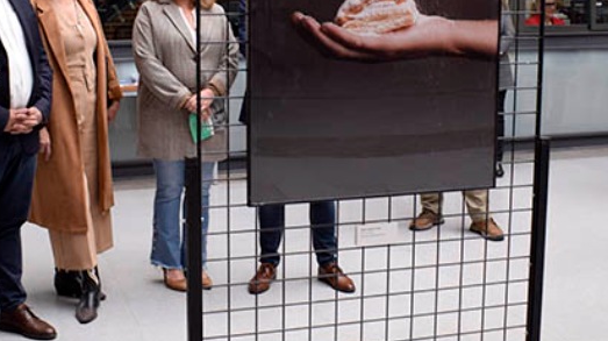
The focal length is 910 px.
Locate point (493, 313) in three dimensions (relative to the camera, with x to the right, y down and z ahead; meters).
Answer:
(0.77, 0.58, 3.80)

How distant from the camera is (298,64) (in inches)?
84.6

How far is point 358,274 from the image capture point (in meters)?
4.00

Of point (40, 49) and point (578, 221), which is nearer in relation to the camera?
point (40, 49)

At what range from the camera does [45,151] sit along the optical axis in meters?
3.51

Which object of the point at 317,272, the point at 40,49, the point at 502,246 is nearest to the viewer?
the point at 40,49

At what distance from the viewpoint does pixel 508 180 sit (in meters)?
6.66

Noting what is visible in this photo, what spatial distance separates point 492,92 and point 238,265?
2.20 metres

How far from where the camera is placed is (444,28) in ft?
7.48

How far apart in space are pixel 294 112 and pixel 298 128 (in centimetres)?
4

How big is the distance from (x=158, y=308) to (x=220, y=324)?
41 centimetres

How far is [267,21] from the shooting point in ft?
6.87

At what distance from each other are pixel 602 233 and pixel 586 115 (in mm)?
2440

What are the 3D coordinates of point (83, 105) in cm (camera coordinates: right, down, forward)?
(-89, -26, 365)

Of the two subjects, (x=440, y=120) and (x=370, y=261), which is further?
(x=370, y=261)

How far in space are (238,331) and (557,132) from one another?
4.40m

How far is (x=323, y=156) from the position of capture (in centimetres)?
224

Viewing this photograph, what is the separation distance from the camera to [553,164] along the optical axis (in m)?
6.65

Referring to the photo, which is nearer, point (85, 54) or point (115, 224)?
point (85, 54)

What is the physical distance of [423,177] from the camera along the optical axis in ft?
7.77

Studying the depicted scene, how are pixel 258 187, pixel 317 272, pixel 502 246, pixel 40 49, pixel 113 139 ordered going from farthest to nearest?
pixel 113 139 → pixel 502 246 → pixel 317 272 → pixel 40 49 → pixel 258 187

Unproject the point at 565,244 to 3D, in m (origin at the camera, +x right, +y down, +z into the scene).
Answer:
(1.34, 0.38, 4.74)

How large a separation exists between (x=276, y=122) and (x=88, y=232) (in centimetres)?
171
